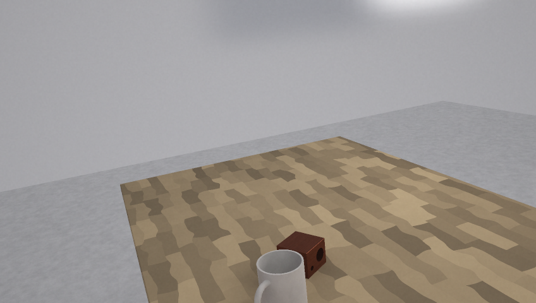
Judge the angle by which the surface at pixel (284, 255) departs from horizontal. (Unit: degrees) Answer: 90
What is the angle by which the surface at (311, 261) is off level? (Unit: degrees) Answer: 90
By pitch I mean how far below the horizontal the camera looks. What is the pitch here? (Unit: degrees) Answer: 16
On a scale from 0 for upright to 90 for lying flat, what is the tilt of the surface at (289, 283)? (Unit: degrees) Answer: 0
